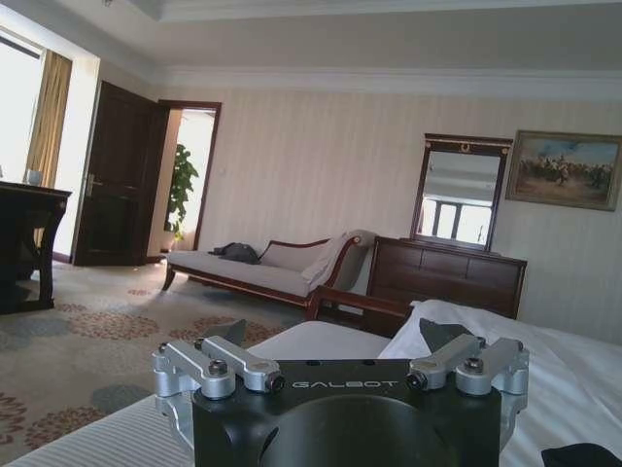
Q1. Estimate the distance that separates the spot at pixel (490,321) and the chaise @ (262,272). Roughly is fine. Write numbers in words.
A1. eight feet

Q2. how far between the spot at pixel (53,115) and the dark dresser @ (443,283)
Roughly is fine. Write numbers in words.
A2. fifteen feet

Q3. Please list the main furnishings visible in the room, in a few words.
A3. Bed, chaise, dresser, mirror, painting, curtain, dark table

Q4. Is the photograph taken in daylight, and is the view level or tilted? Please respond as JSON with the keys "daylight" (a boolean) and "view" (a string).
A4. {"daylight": true, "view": "tilted"}

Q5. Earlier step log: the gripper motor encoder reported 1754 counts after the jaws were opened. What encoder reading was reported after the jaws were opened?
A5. 1754 counts

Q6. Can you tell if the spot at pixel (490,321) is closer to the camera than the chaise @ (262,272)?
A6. yes

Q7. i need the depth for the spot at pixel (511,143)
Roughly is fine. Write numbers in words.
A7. eleven feet

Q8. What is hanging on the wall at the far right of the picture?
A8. A framed painting

